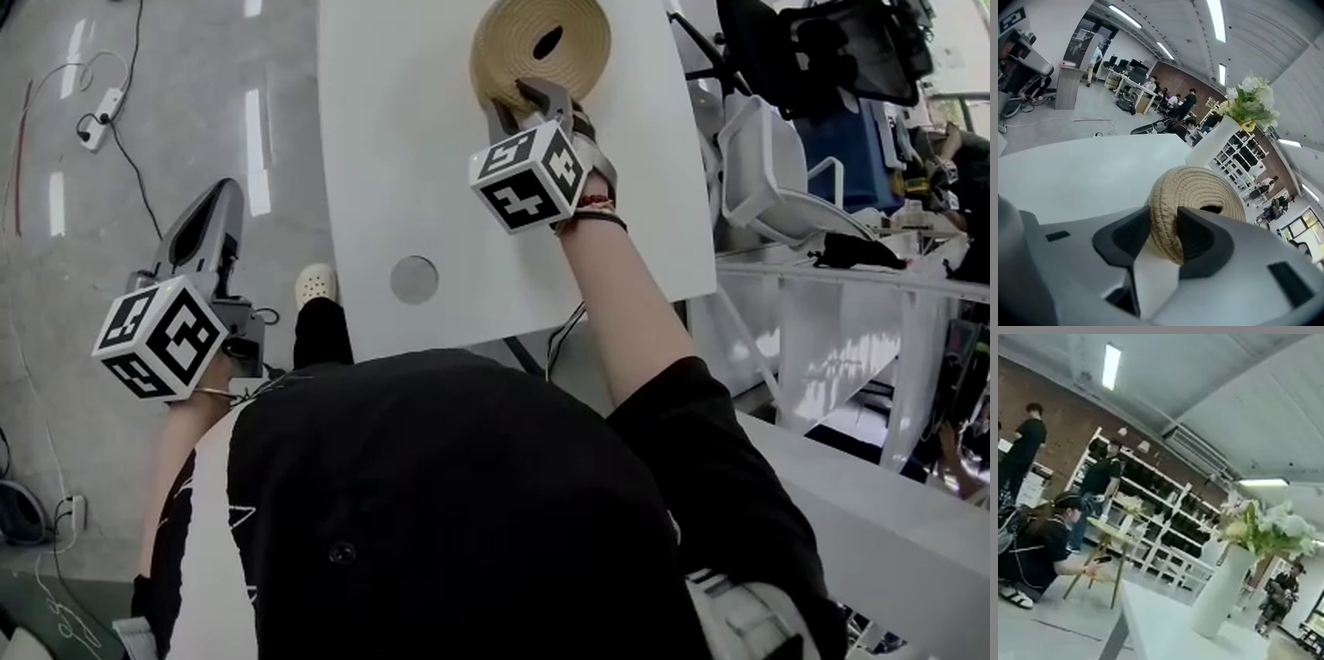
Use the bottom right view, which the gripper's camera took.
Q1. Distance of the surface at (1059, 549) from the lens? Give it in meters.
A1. 1.556 meters

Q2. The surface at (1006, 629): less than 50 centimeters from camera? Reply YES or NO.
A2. NO

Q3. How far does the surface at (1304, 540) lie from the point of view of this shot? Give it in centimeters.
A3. 38.5 centimeters

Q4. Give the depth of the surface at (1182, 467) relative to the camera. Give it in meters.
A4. 4.977 meters

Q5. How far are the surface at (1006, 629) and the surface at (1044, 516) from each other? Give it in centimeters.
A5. 78.2 centimeters

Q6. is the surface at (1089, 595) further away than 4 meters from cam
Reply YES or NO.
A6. NO

